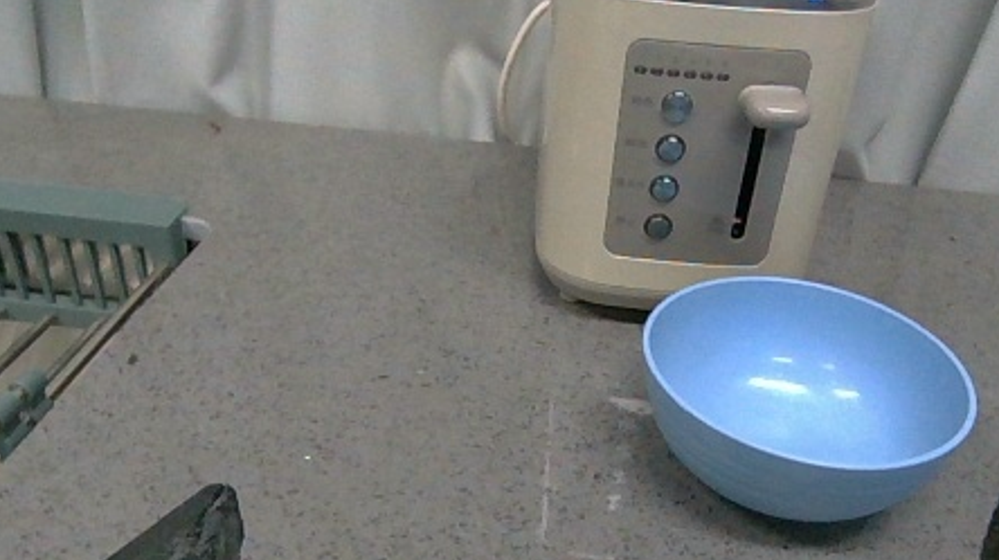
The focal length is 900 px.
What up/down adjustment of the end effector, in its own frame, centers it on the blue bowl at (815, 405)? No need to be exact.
Shift 17 centimetres down.
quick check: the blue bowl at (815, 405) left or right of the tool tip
Right, I think.
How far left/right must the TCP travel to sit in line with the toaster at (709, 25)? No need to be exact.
Maybe 8 centimetres to the right.
